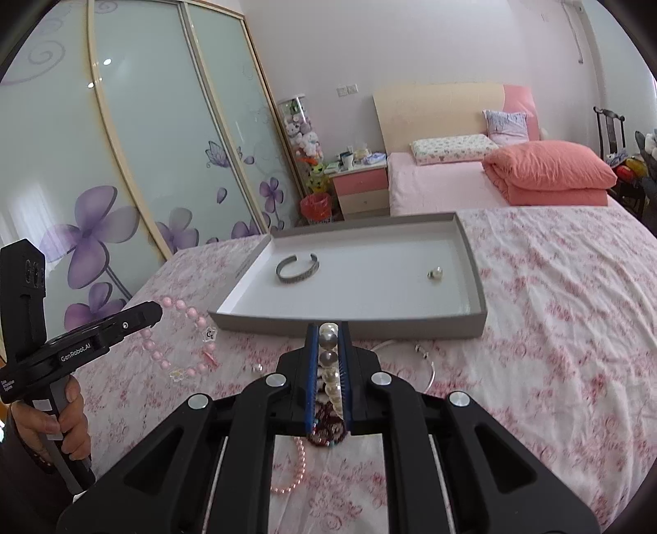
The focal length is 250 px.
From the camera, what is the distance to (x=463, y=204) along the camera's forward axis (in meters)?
1.03

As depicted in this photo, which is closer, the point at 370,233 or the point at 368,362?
the point at 368,362

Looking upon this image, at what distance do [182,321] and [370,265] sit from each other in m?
0.31

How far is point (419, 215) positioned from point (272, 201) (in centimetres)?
169.9

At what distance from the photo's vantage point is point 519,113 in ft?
4.51

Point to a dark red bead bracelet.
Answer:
[326, 429]

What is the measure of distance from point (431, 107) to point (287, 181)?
4.697ft

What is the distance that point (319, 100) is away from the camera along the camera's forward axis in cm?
188.3

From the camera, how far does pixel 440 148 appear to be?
153.5 centimetres

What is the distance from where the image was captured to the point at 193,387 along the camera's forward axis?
0.814 ft

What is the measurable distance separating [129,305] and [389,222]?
61.7 cm

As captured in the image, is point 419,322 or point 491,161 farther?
point 491,161

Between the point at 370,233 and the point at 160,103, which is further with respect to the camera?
the point at 160,103

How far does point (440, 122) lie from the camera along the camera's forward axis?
1.70 meters

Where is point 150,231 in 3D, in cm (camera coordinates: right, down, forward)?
(-74.1, -14.9, 86.5)

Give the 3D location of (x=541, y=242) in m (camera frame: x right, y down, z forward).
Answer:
(0.318, -0.036, 0.276)

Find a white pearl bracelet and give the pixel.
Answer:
(331, 362)

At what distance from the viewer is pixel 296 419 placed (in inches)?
2.44

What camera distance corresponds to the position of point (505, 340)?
0.19 metres

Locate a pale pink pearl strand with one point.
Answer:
[293, 473]
